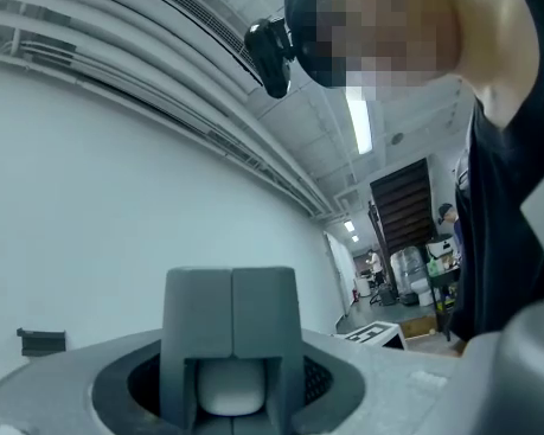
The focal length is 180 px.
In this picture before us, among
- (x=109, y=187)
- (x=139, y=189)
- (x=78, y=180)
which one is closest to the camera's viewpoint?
(x=78, y=180)

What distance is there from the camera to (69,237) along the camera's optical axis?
441 millimetres

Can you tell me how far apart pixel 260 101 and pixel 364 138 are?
119.4 centimetres

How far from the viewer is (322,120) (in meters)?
2.046

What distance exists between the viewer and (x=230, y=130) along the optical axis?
4.731 feet

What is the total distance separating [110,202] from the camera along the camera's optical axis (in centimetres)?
66.4

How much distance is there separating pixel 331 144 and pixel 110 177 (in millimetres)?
2522

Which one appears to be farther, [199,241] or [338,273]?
[338,273]

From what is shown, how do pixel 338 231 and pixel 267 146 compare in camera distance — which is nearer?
pixel 267 146

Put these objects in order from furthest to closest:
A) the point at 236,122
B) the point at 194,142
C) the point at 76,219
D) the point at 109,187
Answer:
1. the point at 236,122
2. the point at 194,142
3. the point at 109,187
4. the point at 76,219

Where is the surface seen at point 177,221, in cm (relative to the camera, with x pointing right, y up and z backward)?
(-57.4, -1.4, -98.9)

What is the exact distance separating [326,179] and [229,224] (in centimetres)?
233.1

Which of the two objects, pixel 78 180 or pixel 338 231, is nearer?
pixel 78 180

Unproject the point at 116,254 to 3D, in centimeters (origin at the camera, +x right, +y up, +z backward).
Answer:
(-69.3, -15.7, -60.4)

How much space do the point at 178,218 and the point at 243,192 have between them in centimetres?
92.5

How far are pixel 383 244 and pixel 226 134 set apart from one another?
404.1cm

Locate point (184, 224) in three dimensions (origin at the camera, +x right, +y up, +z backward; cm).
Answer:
(-54.4, -3.8, -102.7)

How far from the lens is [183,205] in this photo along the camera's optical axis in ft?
3.545

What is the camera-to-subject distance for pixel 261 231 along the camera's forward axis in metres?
1.826

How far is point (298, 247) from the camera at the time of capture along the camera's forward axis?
8.444ft

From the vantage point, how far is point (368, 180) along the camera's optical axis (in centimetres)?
306.4

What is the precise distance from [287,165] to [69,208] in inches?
87.10

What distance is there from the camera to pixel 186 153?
4.334 ft
